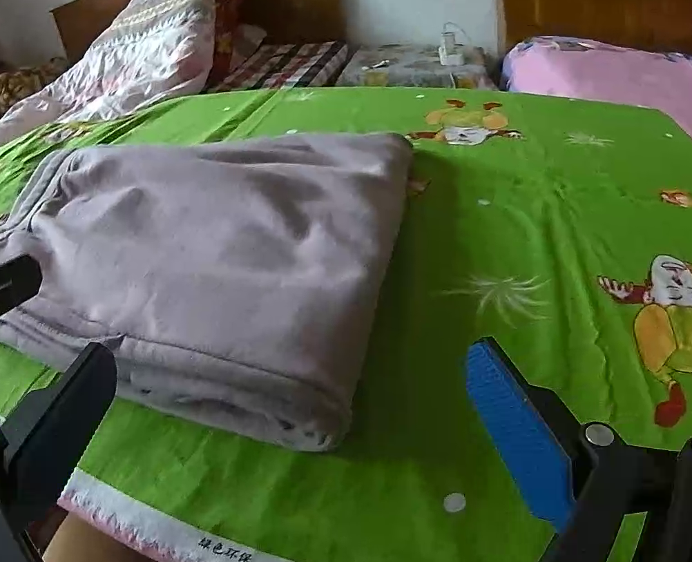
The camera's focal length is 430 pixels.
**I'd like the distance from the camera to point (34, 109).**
1.104 m

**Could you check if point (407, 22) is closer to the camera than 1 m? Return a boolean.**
False

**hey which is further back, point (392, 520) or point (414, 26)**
Point (414, 26)

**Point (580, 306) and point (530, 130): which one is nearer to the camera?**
Point (580, 306)

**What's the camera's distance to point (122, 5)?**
1.421 m

